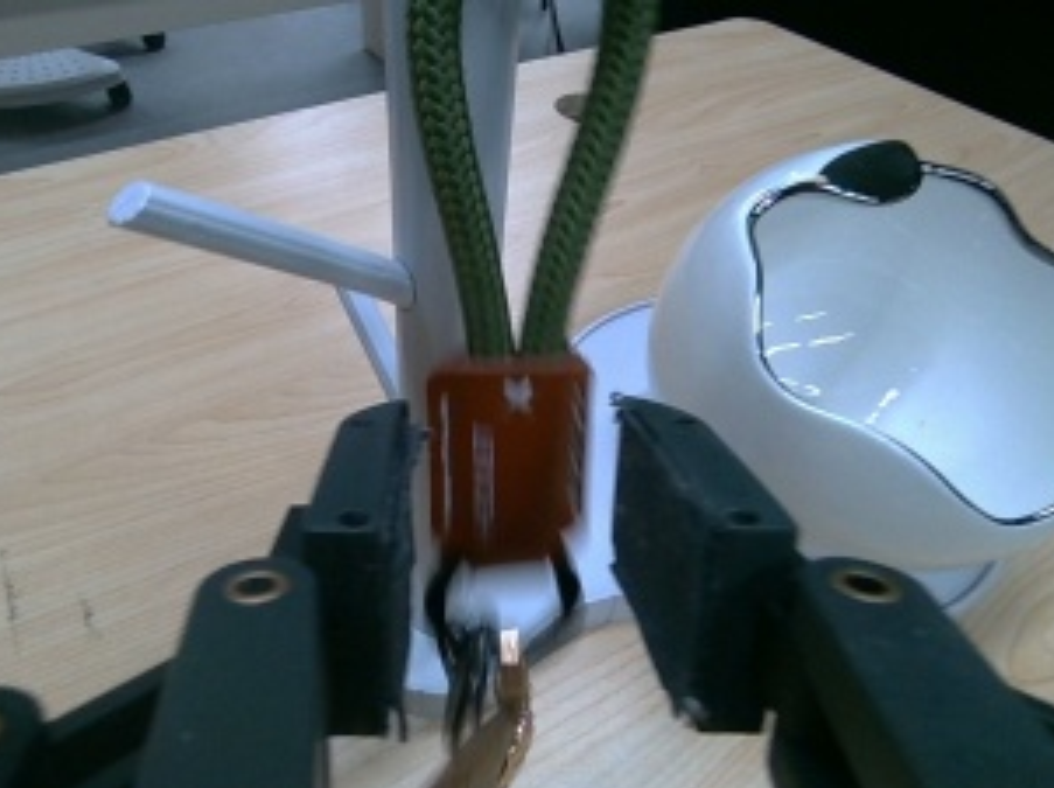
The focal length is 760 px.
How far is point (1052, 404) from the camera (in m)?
0.224
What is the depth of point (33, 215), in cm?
39.2
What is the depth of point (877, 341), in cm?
26.5
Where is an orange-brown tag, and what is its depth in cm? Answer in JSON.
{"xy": [505, 404], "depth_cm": 9.9}
